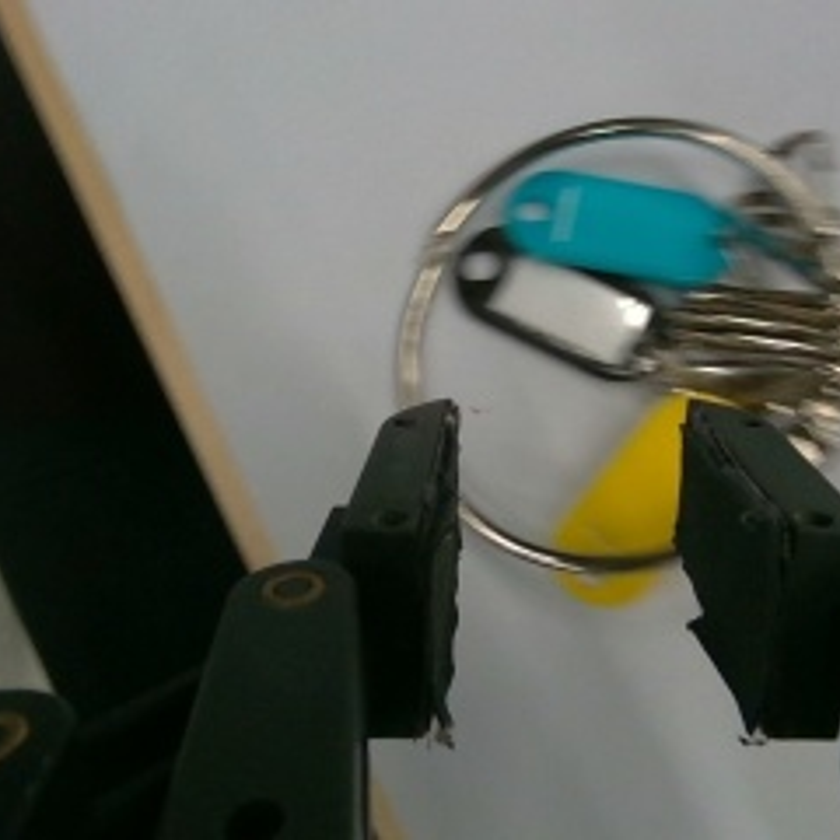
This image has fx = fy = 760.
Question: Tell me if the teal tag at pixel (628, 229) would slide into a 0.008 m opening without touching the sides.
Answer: no

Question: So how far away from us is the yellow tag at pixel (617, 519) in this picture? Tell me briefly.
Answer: I'd estimate 0.15 m.

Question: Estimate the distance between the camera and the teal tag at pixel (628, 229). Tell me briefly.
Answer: About 0.16 m.

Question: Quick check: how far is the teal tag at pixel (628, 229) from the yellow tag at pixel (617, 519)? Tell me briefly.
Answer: Best guess: 0.06 m.

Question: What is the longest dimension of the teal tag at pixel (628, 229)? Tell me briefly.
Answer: Around 0.05 m long.

